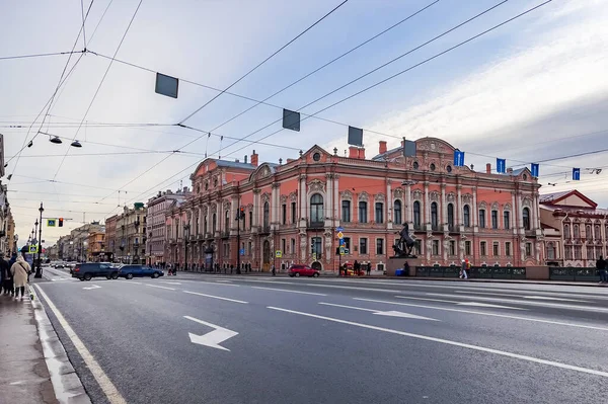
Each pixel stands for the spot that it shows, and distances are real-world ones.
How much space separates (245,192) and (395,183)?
2098 cm

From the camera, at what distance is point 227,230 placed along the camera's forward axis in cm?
7025

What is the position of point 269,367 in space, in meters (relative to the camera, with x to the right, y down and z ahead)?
(-0.47, 2.23, 6.60)

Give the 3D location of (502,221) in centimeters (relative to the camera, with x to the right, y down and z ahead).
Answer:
(2672, 260, 6600)

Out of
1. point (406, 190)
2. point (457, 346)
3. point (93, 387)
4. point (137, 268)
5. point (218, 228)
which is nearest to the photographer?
point (93, 387)

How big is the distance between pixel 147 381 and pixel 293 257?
4889 cm

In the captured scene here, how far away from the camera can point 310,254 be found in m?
52.7

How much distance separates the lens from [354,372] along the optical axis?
627 centimetres

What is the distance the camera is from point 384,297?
16.3m

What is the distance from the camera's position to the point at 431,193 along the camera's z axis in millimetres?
60594

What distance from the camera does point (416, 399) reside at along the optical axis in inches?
202

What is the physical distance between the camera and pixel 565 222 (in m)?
72.8

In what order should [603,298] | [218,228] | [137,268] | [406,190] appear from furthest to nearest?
[218,228] > [406,190] > [137,268] > [603,298]

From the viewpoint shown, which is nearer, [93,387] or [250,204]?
[93,387]

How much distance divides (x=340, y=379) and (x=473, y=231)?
6058 centimetres

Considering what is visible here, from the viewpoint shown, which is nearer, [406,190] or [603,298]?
[603,298]

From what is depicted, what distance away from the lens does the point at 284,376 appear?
20.1 ft

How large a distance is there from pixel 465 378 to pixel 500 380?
39cm

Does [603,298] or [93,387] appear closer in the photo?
[93,387]

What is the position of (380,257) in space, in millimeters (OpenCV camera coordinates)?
(8644, 6297, 55281)

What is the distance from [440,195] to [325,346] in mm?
56080

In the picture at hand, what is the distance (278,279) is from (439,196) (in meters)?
34.4

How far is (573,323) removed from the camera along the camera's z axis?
32.4 ft
